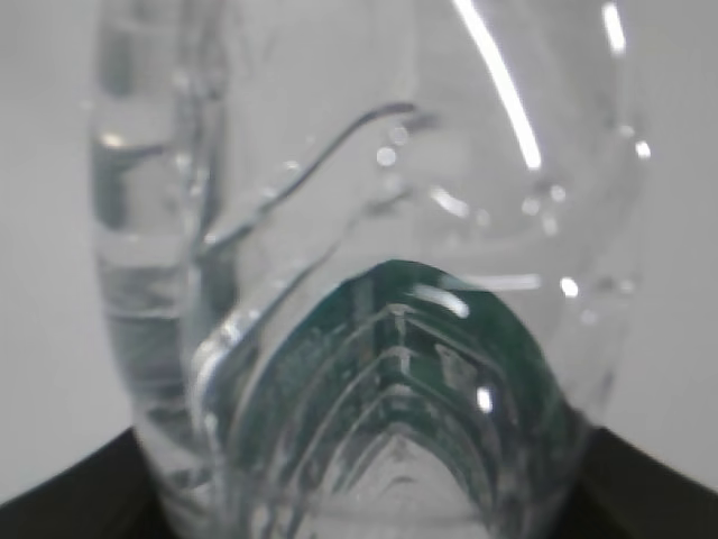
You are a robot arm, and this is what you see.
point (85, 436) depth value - 49.3 cm
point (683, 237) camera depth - 32.5 cm
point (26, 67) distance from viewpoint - 38.0 cm
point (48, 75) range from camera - 39.8 cm
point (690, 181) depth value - 32.5 cm
